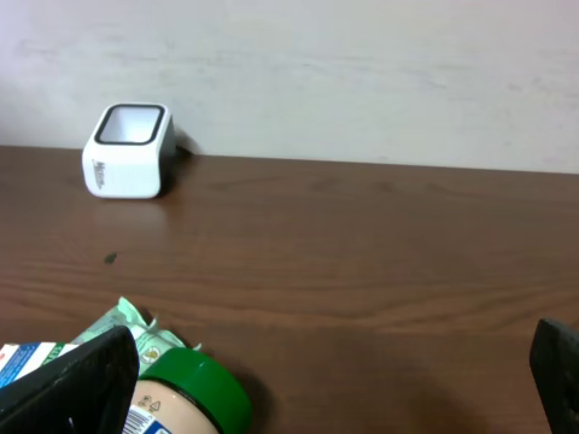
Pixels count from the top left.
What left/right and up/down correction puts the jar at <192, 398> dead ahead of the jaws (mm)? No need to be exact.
left 68 / down 94
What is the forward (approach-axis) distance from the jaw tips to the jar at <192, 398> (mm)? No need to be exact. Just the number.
67
